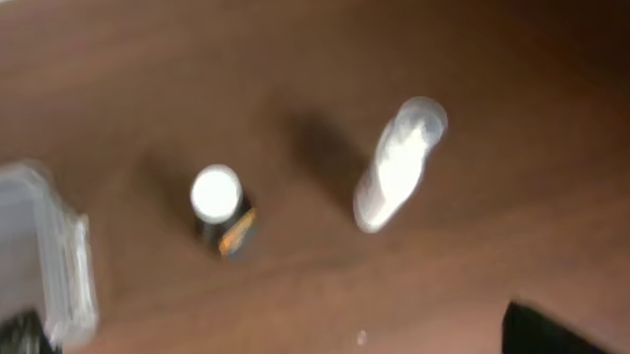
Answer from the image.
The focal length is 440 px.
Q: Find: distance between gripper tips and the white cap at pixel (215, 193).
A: approx. 20.2 centimetres
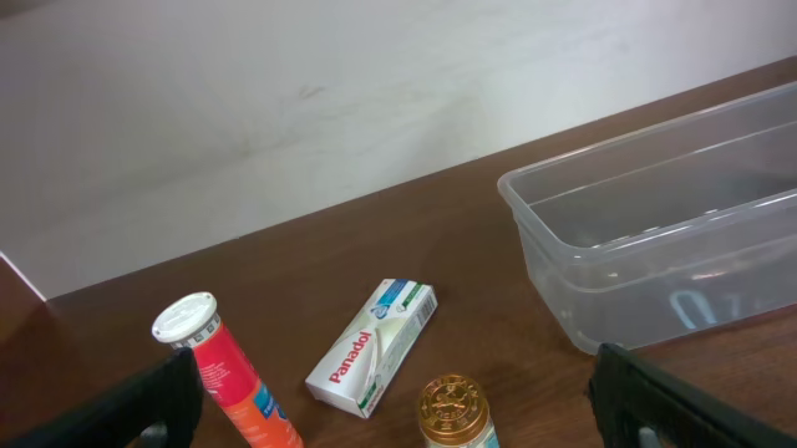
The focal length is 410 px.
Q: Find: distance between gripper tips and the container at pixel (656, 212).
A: approx. 35.0 centimetres
